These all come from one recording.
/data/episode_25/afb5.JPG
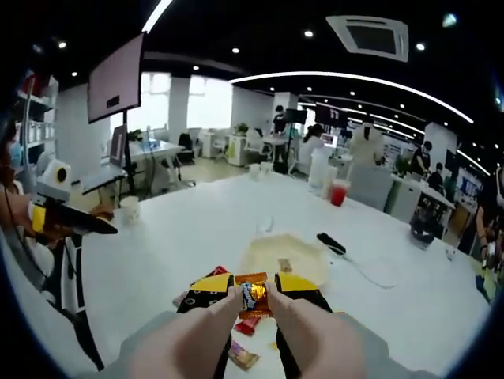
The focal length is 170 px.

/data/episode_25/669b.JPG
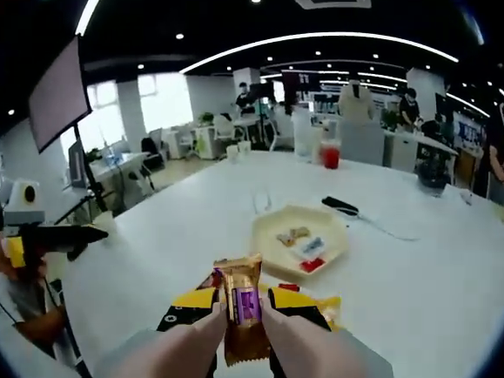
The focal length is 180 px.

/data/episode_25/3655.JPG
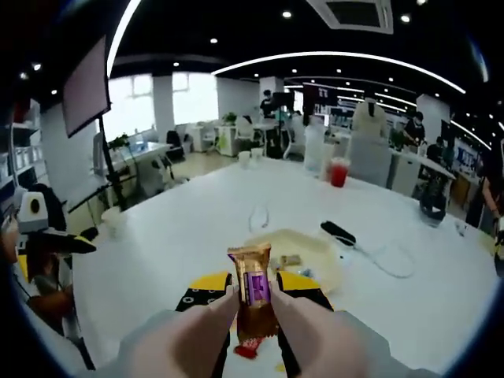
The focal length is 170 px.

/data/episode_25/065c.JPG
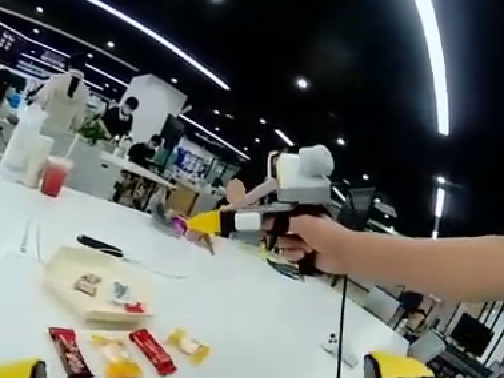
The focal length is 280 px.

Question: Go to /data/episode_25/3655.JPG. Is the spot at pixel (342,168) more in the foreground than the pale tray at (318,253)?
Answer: no

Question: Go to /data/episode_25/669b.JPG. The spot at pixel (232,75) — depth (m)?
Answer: Estimated at 6.22 m.

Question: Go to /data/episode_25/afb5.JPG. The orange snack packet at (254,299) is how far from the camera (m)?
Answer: 0.10 m, roughly.

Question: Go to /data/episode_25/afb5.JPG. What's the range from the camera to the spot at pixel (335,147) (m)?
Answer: 2.62 m from the camera.

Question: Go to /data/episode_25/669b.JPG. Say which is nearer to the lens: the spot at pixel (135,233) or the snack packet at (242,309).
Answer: The snack packet at (242,309), I think.

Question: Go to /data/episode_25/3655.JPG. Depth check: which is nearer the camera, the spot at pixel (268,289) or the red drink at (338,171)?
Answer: The nearer one is the spot at pixel (268,289).

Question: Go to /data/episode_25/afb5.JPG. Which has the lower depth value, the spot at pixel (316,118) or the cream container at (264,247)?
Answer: The cream container at (264,247).

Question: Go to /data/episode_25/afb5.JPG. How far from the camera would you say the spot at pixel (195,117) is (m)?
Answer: Roughly 4.75 m from the viewpoint.

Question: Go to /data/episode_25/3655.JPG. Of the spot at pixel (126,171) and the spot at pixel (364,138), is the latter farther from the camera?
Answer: no

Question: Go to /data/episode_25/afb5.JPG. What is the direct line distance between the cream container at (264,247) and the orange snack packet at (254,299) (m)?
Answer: I get 0.36 m.

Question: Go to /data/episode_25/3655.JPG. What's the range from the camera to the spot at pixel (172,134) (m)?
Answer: It's about 2.15 m away.

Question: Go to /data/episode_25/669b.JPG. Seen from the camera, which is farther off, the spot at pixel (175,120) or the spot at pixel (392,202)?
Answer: The spot at pixel (175,120) is the more distant one.

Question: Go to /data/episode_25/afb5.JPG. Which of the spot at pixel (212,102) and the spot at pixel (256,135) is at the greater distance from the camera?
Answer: The spot at pixel (212,102) is farther.

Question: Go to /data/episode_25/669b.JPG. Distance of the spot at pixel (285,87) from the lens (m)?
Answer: It's roughly 2.51 m from the lens.

